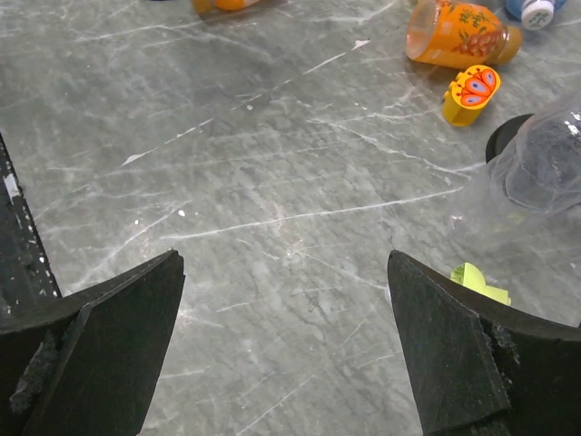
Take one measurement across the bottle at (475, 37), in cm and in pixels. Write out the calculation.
Physical size ~ 12.4 cm
Edge pixels: (408, 25), (519, 46)
Apparent size = sqrt((519 - 408)**2 + (46 - 25)**2) = 113 px
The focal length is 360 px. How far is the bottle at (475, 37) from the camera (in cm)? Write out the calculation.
Distance from the camera = focal length * physical size / apparent size = 360 * 12.4 / 113 = 39.5 cm
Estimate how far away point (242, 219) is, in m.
0.36
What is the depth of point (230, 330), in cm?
32.3
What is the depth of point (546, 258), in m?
0.34
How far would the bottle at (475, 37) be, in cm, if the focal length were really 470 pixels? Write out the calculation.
Distance from the camera = focal length * physical size / apparent size = 470 * 12.4 / 113 = 51.6 cm
